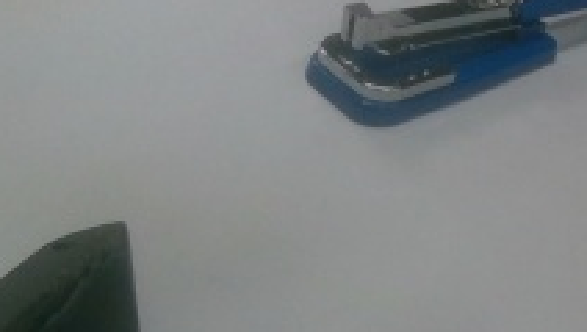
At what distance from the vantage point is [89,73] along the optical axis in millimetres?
281

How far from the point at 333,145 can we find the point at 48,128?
4.50 inches

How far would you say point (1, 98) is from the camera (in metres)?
0.262

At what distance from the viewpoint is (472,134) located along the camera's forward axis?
26.2 cm

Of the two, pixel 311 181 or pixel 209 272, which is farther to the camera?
pixel 311 181

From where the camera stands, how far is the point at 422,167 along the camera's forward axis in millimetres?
242

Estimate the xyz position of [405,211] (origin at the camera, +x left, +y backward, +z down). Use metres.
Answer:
(-0.042, -0.221, 0.017)

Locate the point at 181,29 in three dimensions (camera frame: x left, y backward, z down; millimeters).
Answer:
(56, -318, -69)

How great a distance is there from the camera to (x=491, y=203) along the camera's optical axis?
0.227 metres

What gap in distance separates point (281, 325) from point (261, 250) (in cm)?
3.1

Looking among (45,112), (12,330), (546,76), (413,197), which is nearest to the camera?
(12,330)

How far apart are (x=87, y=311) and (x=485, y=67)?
252 mm

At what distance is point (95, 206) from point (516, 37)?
0.219m

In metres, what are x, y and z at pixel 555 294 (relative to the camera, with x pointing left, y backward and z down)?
(-0.088, -0.194, 0.043)

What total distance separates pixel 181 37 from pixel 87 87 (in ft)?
0.195

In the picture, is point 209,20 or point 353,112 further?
point 209,20

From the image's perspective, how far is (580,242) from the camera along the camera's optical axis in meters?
0.214

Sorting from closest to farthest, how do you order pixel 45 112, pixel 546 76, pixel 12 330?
pixel 12 330 → pixel 45 112 → pixel 546 76

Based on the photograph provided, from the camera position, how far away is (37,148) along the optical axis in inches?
9.42

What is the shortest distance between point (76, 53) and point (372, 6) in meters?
0.165

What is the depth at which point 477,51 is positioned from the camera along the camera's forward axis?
293mm

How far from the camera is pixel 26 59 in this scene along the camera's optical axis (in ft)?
0.942

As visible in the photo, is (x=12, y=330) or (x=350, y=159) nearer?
(x=12, y=330)
